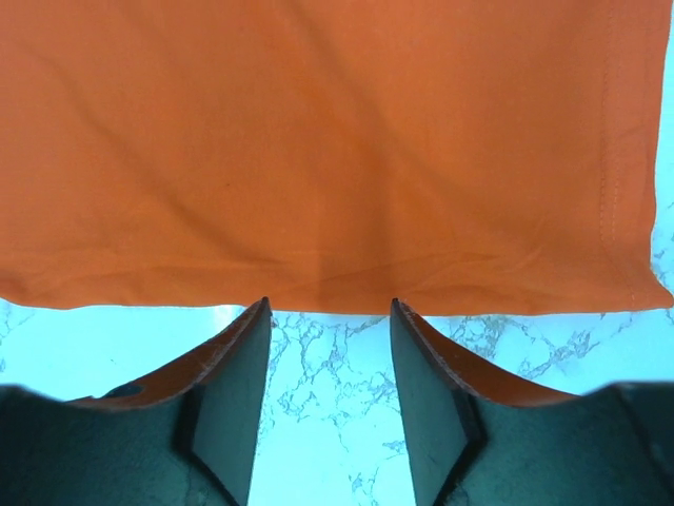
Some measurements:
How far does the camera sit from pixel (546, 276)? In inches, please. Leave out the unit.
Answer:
7.8
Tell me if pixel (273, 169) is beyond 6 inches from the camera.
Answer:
Yes.
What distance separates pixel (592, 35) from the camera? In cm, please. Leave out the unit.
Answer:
19.6
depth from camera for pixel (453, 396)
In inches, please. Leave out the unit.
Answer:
2.8
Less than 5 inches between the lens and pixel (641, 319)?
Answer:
No.
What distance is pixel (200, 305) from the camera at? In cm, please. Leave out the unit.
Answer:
21.0
